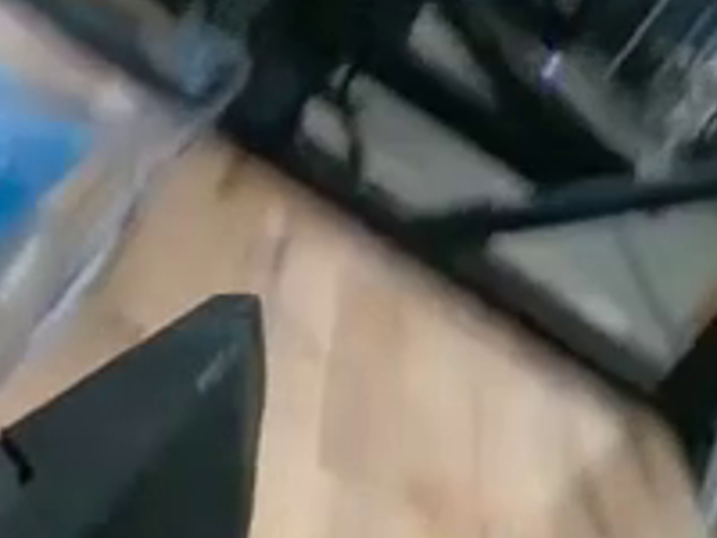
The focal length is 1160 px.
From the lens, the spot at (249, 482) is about 10.2 cm away.
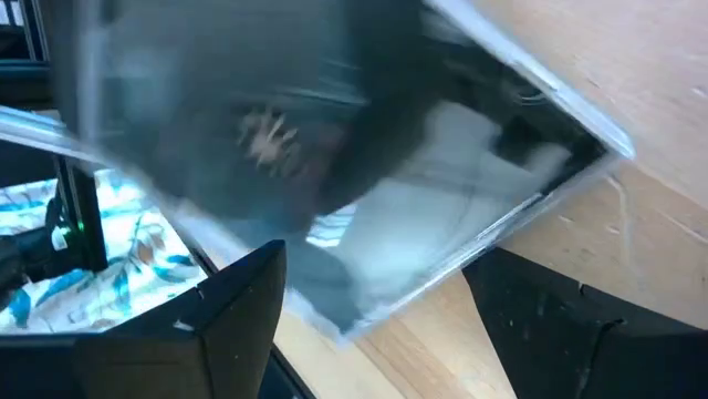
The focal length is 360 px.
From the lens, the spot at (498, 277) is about 8.9 cm away.
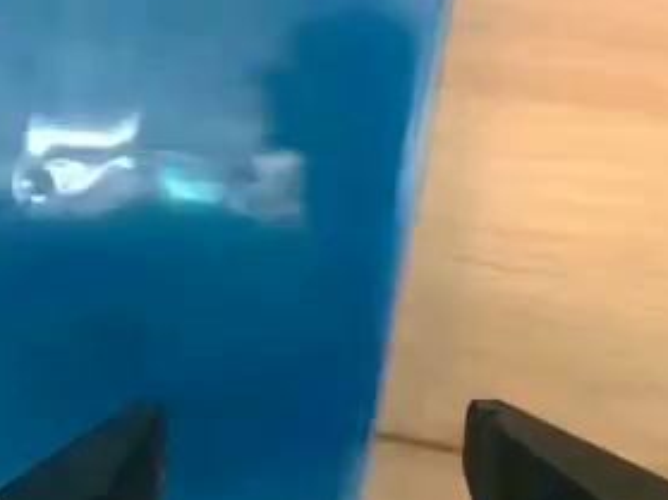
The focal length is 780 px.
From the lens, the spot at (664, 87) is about 10.8 cm away.
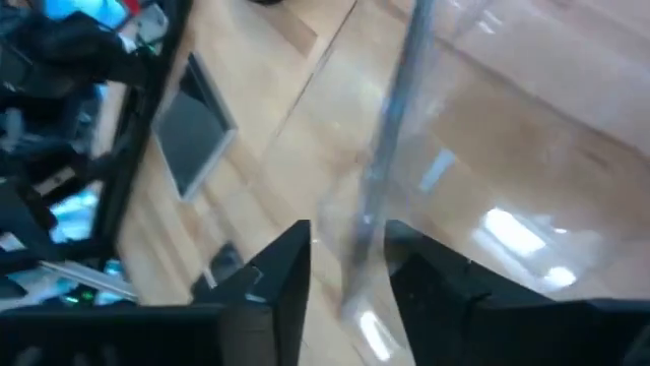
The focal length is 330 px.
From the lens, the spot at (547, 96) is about 18.4 cm away.
